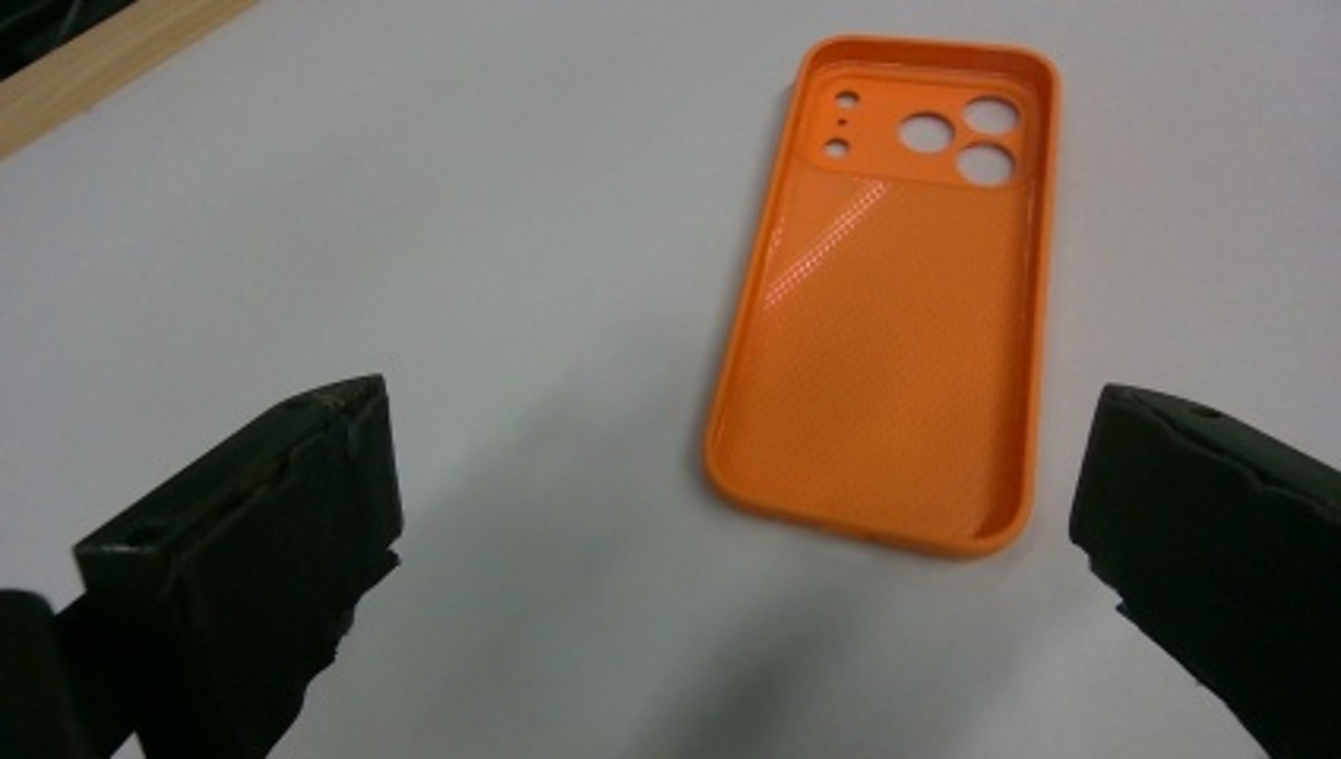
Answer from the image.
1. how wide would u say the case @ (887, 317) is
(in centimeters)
About 7.7 cm
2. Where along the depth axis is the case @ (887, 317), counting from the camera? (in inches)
About 7.2 in
